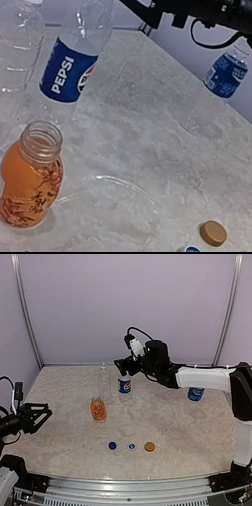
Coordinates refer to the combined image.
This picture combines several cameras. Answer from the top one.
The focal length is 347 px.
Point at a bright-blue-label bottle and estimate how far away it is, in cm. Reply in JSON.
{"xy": [226, 74], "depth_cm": 63.5}
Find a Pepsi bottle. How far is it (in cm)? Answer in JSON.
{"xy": [70, 65], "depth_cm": 40.6}
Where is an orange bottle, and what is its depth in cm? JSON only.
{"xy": [28, 179], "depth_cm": 29.2}
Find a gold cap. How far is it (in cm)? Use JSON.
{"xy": [213, 233], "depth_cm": 46.3}
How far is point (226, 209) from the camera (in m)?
0.547
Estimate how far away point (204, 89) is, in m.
0.917
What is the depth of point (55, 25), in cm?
78.4
